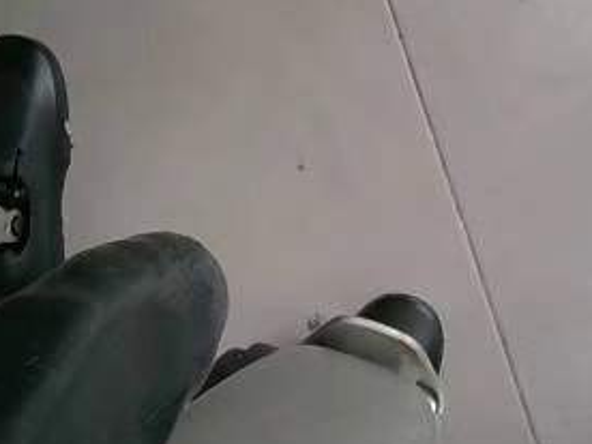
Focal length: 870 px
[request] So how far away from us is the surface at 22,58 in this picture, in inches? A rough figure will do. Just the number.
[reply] 26
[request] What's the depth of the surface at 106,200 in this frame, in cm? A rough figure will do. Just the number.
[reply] 70
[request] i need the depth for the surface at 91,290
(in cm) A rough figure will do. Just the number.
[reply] 8
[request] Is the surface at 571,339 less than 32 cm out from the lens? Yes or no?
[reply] no
